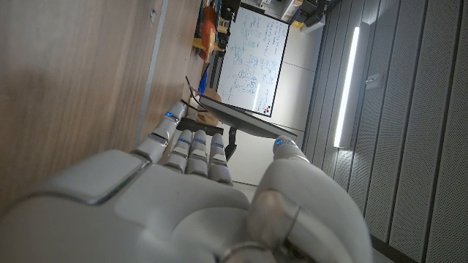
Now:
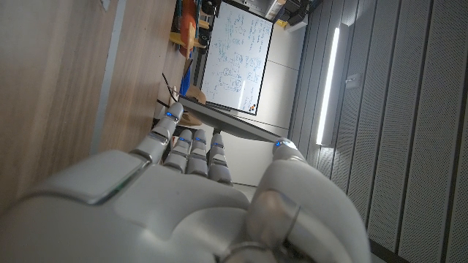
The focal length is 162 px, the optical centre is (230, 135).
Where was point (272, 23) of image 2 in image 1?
[288, 25]
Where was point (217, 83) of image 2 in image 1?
[232, 85]
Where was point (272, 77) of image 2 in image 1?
[287, 78]
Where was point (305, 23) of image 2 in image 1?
[322, 23]
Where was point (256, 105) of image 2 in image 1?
[271, 107]
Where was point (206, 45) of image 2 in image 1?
[224, 49]
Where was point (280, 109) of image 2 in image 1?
[295, 111]
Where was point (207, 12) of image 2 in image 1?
[226, 17]
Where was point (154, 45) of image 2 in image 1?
[181, 50]
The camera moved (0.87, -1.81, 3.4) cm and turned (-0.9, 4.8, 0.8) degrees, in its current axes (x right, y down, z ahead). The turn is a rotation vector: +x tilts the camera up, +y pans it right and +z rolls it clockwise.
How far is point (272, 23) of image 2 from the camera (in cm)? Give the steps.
Match in image 1: (288, 25)
Lens distortion: small, but non-square pixels can throw off triangulation
Estimated depth ≈ 214.9 cm
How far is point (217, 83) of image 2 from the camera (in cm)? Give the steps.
Match in image 1: (232, 85)
Lens distortion: small
Without the rotation = (232, 85) rotated by (0.9, -4.8, -0.8) degrees = (218, 82)
Parallax in x = 218 - 217 = 1 px, too small to triangulate
Estimated depth ≈ 200.5 cm
